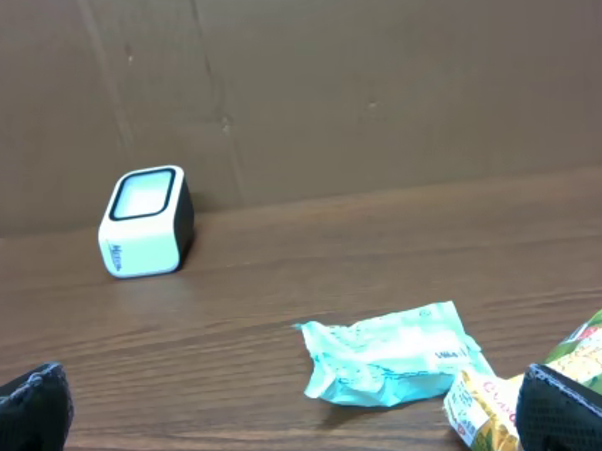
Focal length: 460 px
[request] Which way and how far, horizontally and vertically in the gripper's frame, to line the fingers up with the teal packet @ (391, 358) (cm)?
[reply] right 6.8 centimeters, down 14.7 centimeters
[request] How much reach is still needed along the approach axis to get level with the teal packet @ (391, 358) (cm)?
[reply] about 17.7 centimeters
